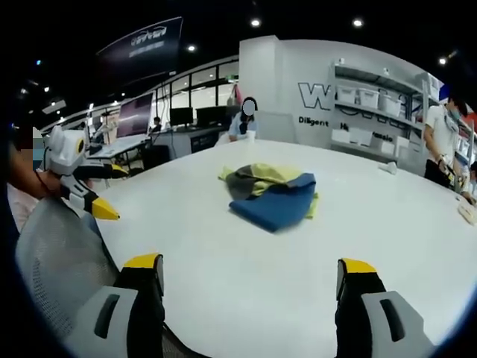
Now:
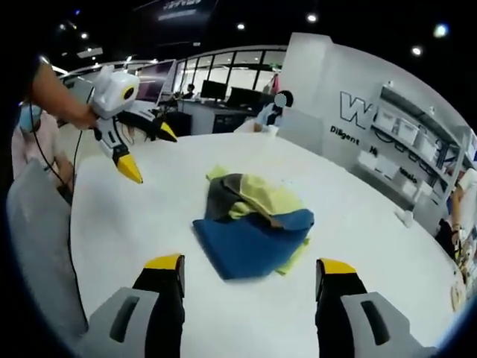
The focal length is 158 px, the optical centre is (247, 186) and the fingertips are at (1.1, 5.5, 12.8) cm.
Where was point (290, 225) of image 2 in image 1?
[301, 183]
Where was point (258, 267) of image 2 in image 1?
[293, 216]
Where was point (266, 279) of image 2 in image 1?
[300, 224]
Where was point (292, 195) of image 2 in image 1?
[293, 167]
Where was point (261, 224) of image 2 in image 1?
[280, 190]
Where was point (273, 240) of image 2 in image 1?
[293, 198]
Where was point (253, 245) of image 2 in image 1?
[282, 204]
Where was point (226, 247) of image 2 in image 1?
[263, 211]
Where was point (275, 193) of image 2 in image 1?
[280, 169]
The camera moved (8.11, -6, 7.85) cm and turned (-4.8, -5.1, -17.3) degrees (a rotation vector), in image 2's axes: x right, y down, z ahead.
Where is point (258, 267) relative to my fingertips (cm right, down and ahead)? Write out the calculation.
Match in image 1: (293, 216)
Lens distortion: too large to triangulate
Depth ≈ 21.3 cm
Right of the camera ≈ 1.7 cm
Down from the camera ≈ 12.0 cm
From the fingertips = (right, down, depth) − fingertips = (1.7, 12.0, 21.3) − (1.1, 5.5, 12.8) = (0.6, 6.5, 8.5) cm
Would the fingertips close on that exact spot? no
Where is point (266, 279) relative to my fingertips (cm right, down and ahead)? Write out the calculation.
Match in image 1: (300, 224)
Lens distortion: too large to triangulate
Depth ≈ 21.5 cm
Right of the camera ≈ 3.0 cm
Down from the camera ≈ 14.4 cm
From the fingertips = (right, down, depth) − fingertips = (3.0, 14.4, 21.5) − (1.1, 5.5, 12.8) = (1.9, 8.9, 8.7) cm
Would the fingertips close on that exact spot? no
